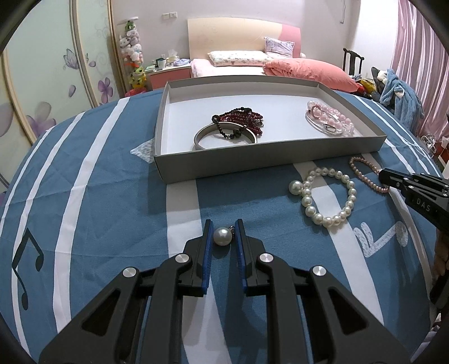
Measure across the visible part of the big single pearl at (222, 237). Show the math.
Physical span ≈ 1.4 cm
Edge pixels: (222, 226), (223, 246)
Apparent span = √((223 − 222)² + (246 − 226)²) = 20 px
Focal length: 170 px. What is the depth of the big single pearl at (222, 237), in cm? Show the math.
Distance from the camera = focal length × physical span / apparent span = 170 × 1.4 / 20 = 11.9 cm
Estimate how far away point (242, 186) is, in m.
0.157
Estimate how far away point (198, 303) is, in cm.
9.4
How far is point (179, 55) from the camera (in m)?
1.644
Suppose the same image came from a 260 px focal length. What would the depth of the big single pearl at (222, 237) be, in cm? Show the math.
Distance from the camera = focal length × physical span / apparent span = 260 × 1.4 / 20 = 18.2 cm
